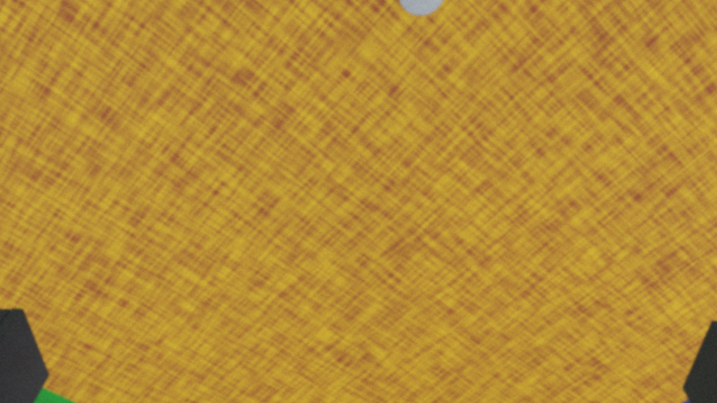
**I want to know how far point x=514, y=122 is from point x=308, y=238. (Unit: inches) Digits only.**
4.7

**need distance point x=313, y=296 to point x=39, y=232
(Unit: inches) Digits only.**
5.7

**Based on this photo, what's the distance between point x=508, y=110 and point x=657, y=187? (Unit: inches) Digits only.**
3.7

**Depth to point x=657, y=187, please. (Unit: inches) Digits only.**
12.4

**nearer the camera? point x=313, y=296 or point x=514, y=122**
point x=514, y=122

